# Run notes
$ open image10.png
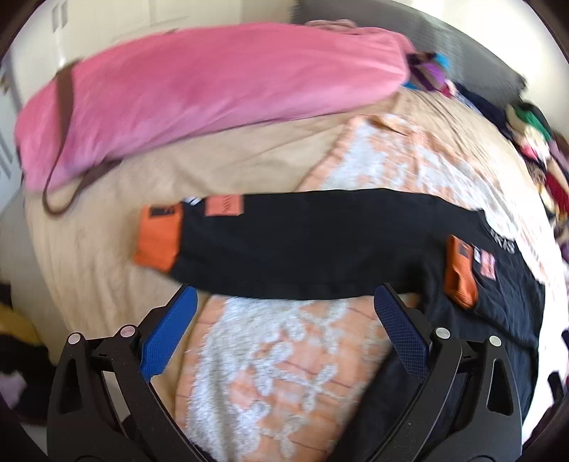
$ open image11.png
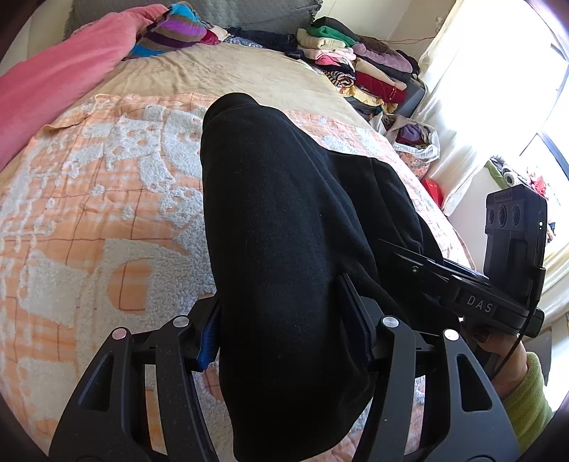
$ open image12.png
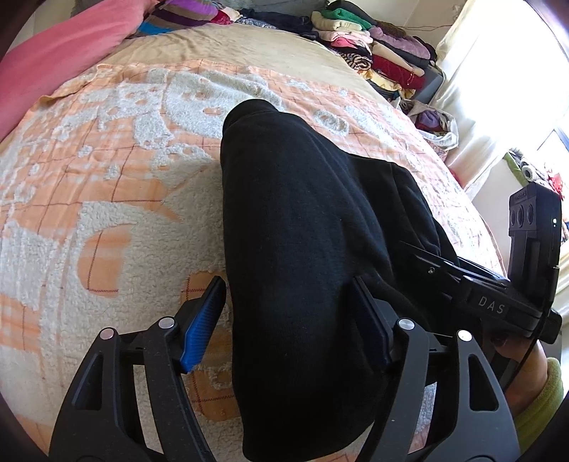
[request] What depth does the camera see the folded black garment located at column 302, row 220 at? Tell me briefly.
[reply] I'd say 10.7 cm.
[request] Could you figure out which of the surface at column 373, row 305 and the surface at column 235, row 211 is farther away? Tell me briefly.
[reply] The surface at column 235, row 211, I'd say.
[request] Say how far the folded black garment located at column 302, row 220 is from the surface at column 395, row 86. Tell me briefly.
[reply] They're about 174.7 cm apart.
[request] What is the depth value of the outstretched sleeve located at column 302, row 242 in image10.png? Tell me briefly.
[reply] Close to 23.2 cm.
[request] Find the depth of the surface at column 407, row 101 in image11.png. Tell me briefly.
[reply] It's 134.9 cm away.
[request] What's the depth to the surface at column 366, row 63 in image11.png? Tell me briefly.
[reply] 117.7 cm.
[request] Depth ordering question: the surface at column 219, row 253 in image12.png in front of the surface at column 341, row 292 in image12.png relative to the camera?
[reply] No
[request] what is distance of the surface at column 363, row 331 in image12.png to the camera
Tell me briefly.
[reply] Looks like 8.2 cm.
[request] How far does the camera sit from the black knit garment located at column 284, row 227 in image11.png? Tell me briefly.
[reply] Approximately 10.2 cm.
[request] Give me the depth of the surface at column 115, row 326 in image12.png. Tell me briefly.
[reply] The depth is 9.9 cm.
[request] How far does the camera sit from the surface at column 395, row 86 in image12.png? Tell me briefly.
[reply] 123.3 cm, roughly.
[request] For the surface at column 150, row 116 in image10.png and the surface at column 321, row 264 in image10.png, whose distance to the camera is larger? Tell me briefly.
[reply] The surface at column 150, row 116 in image10.png is the farther one.
